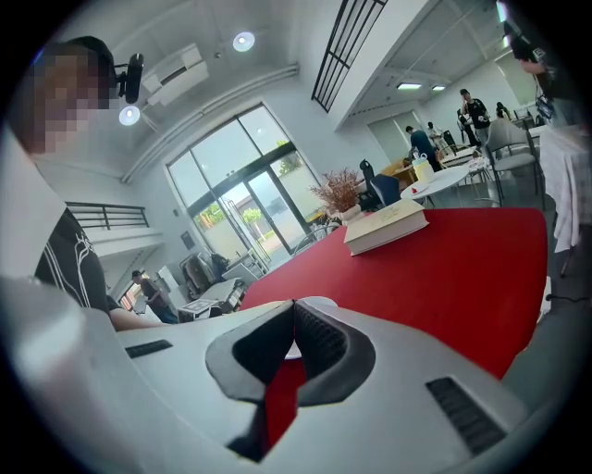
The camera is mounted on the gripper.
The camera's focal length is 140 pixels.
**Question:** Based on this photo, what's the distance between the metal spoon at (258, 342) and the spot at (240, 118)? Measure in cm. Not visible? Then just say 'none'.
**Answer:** none

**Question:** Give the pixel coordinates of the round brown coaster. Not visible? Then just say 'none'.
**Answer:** none

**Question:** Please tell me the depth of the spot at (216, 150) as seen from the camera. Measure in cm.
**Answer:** About 325 centimeters.

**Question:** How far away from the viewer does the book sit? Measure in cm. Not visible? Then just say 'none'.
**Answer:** Depth: 31 centimeters.

